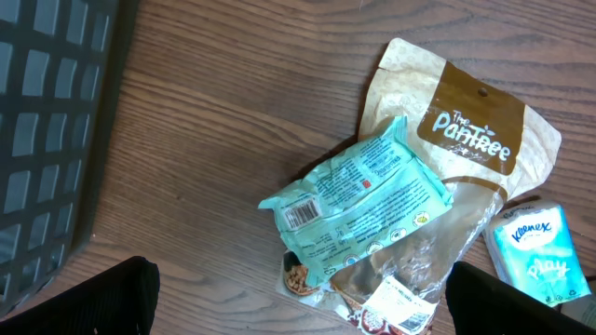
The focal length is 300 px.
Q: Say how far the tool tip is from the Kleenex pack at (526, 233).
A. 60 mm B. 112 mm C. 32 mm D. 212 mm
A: D. 212 mm
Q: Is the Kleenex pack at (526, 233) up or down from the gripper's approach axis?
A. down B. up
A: A. down
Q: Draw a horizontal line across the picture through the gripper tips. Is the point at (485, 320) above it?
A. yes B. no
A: B. no
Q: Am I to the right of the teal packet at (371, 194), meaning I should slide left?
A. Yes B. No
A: B. No
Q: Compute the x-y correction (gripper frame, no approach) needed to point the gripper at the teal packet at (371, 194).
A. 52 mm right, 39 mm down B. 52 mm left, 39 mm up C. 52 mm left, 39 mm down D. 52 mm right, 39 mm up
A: A. 52 mm right, 39 mm down
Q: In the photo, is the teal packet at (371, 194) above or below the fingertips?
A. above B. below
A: A. above
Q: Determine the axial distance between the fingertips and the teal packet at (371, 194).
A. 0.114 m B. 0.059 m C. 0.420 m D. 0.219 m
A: A. 0.114 m
